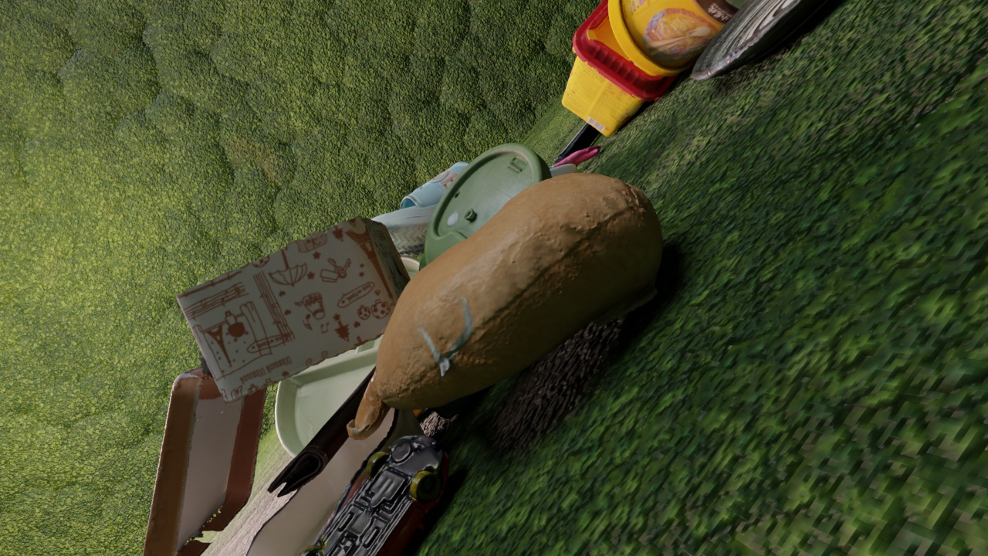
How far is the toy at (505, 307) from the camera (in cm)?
38.5
